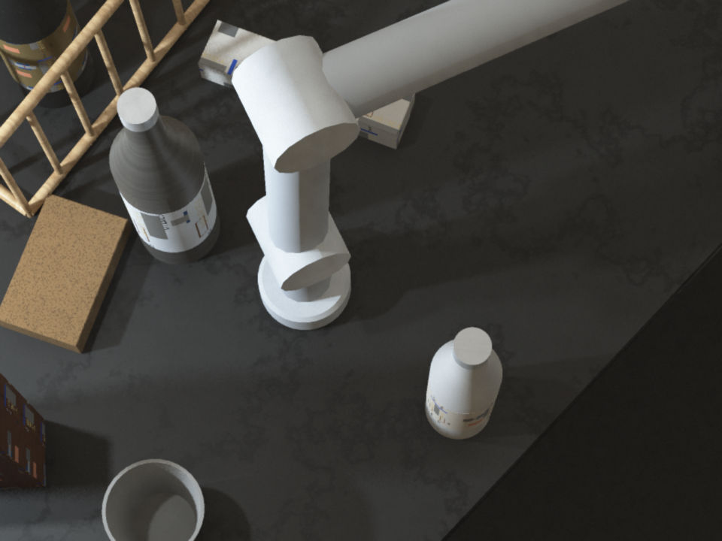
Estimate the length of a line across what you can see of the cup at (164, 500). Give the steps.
Real size ≈ 8.3 cm
Edges: (104, 500), (203, 500)
Size in the image = 203 - 104 = 99 px
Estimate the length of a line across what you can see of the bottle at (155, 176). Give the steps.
Real size ≈ 7.3 cm
Edges: (120, 192), (202, 157)
Size in the image = sqrt((202 - 120)^2 + (192 - 157)^2) = 89 px
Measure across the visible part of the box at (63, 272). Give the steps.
Real size ≈ 13.1 cm
Edges: (37, 338), (90, 206)
Size in the image = sqrt((90 - 37)^2 + (338 - 206)^2) = 142 px
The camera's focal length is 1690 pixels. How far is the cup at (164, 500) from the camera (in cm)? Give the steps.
Distance = focal length * real size / size in the image = 1690 * 8.3 / 99 = 141.7 cm
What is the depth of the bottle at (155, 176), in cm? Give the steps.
Distance = focal length * real size / size in the image = 1690 * 7.3 / 89 = 138.6 cm
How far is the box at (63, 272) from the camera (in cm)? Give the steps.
Distance = focal length * real size / size in the image = 1690 * 13.1 / 142 = 155.9 cm
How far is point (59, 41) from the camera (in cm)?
149.8
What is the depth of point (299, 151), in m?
1.128
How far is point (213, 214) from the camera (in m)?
1.524
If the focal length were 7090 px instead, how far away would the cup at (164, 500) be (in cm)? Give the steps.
Distance = focal length * real size / size in the image = 7090 * 8.3 / 99 = 594.4 cm
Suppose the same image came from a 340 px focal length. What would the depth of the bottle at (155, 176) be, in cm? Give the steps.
Distance = focal length * real size / size in the image = 340 * 7.3 / 89 = 27.9 cm
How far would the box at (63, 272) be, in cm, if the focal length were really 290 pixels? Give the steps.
Distance = focal length * real size / size in the image = 290 * 13.1 / 142 = 26.8 cm
